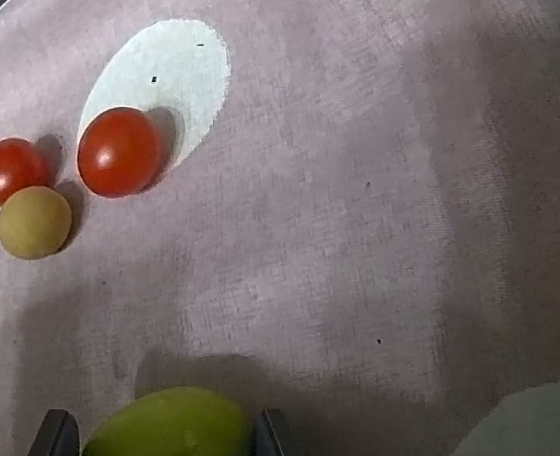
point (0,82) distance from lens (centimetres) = 20.9
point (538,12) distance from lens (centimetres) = 9.8
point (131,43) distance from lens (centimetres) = 19.6
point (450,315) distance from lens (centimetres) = 11.2
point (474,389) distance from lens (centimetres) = 10.4
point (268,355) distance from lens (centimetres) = 13.0
